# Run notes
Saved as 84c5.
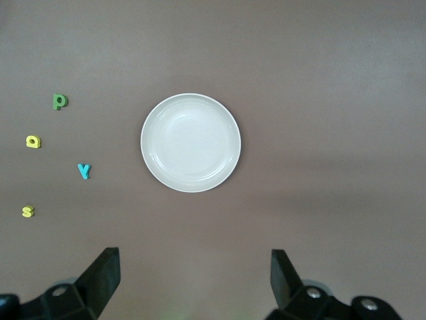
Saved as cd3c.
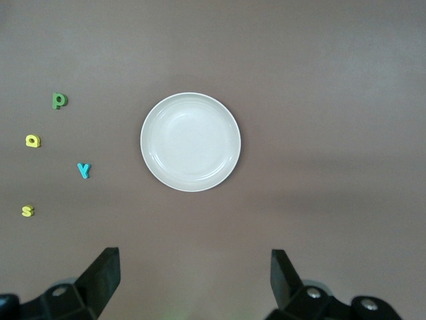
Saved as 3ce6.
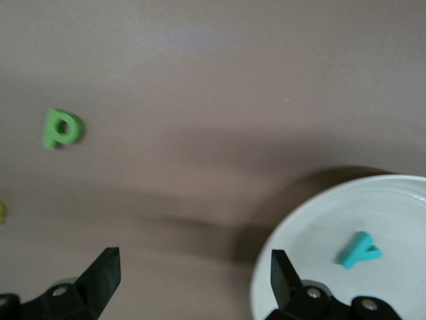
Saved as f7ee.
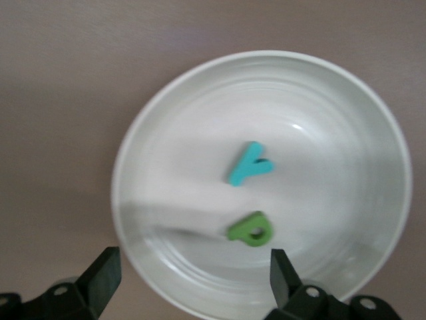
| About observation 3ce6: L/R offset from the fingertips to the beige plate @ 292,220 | right by 0.070 m |
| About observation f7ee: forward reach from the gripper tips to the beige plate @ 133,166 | 0.015 m |
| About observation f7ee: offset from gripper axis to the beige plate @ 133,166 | left by 0.043 m, up by 0.055 m |
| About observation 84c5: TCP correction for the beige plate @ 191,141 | left by 0.034 m, up by 0.056 m |
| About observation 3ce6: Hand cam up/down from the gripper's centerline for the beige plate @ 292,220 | up |
